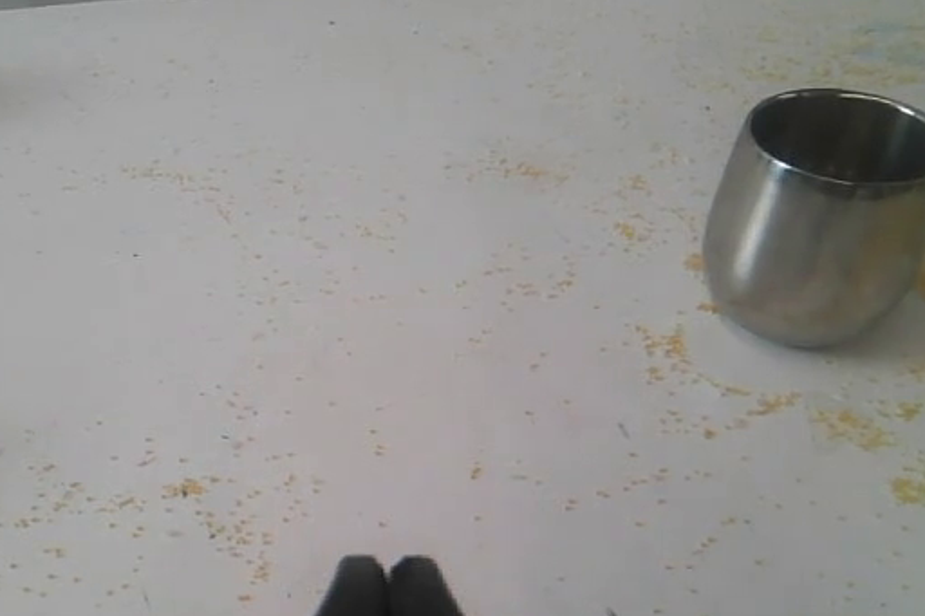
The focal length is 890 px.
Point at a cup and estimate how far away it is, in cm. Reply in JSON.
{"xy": [831, 194], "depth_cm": 29.1}
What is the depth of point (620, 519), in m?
0.287
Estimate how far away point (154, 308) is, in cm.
38.4
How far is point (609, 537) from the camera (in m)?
0.281
